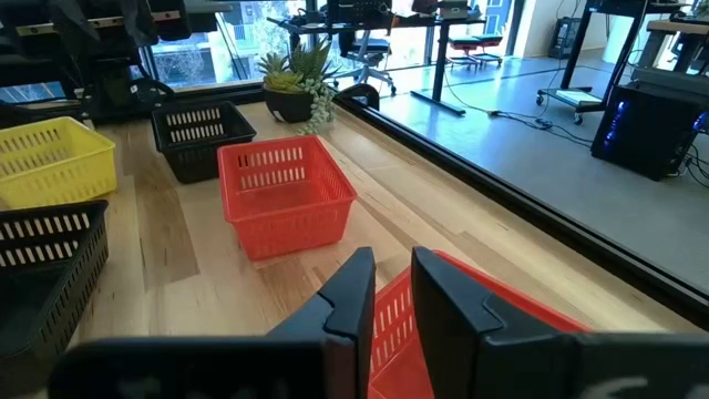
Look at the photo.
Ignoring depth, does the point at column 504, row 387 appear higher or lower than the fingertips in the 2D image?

lower

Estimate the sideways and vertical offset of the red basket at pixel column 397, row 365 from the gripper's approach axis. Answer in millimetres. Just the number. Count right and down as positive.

(+14, +135)

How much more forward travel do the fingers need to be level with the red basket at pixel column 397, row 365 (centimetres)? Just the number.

9.4

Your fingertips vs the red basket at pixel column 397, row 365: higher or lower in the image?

higher

